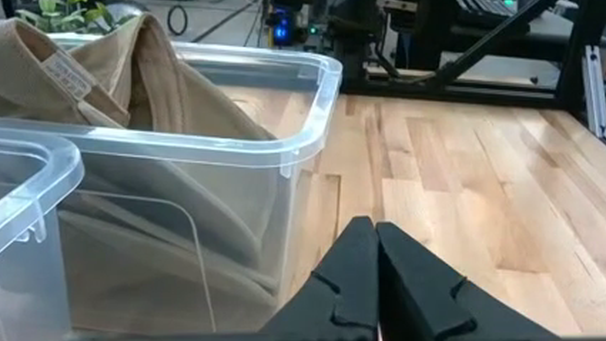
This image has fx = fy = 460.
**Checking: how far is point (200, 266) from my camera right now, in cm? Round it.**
Approximately 26cm

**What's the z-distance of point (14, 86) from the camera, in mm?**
Approximately 242mm

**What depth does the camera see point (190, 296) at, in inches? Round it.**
Approximately 11in

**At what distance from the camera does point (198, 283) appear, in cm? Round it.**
Approximately 26cm

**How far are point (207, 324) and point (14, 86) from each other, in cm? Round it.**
Approximately 16cm

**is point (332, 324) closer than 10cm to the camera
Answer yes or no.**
Yes

